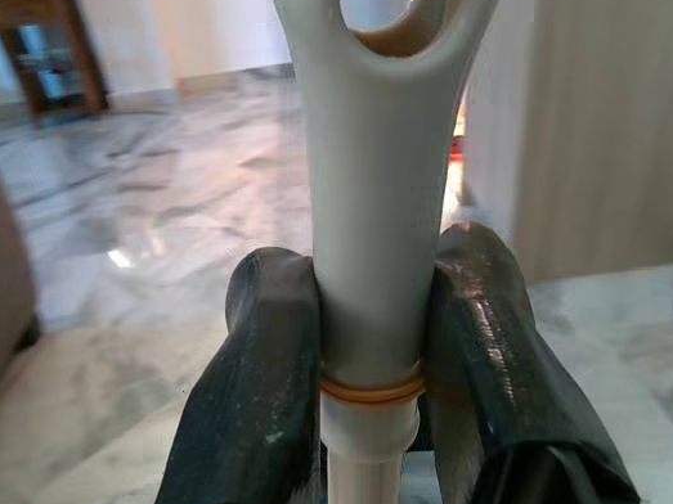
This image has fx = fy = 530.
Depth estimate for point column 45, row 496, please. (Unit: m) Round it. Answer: 0.91 m.
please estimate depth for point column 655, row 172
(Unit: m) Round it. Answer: 1.06 m.
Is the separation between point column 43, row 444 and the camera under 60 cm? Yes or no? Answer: No.
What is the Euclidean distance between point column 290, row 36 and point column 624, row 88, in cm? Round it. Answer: 107 cm.
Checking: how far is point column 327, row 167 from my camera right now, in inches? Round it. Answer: 3 in.
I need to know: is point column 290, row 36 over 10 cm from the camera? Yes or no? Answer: No.
